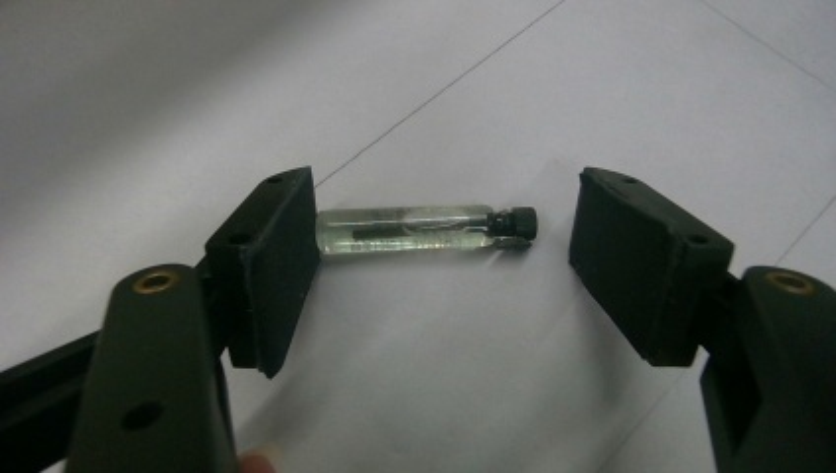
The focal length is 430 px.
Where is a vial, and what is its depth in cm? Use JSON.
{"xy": [462, 227], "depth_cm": 10.3}
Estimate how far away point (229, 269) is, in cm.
6.8
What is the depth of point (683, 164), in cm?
11.6
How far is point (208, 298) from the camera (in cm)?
6.9
